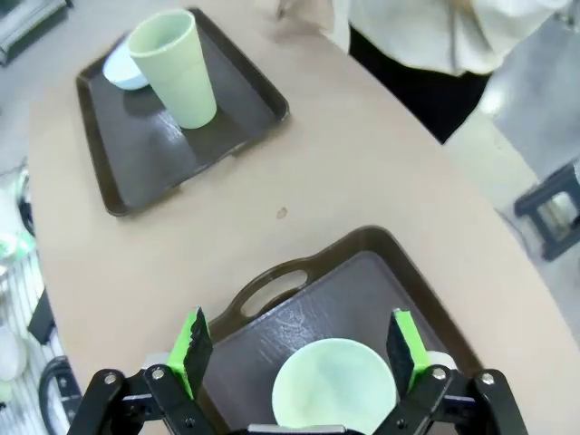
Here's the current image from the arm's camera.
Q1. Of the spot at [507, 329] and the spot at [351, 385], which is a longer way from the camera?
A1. spot at [507, 329]

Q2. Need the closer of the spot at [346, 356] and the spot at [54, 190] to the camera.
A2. spot at [346, 356]

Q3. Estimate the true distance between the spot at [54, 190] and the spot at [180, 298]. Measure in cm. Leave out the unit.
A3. 30.5

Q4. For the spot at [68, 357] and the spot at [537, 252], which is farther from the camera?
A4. spot at [537, 252]

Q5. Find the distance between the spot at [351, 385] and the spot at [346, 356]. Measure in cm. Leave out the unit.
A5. 2.9

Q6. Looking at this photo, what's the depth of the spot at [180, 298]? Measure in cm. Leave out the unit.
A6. 36.7

